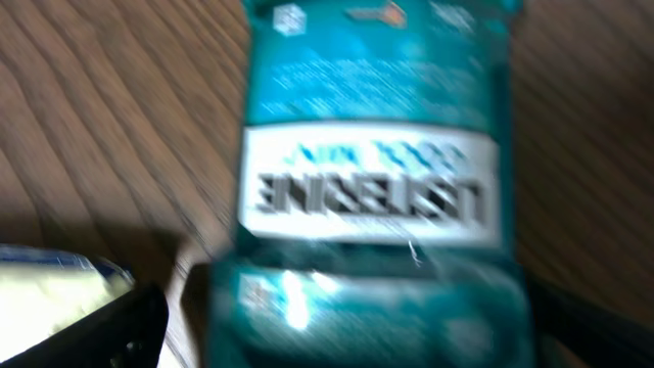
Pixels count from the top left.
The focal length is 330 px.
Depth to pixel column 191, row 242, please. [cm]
11.1
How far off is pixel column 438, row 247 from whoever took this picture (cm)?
7.3
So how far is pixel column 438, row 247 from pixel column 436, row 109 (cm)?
3.2
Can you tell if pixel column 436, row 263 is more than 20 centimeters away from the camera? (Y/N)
N
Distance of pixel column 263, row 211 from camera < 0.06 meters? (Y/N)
N
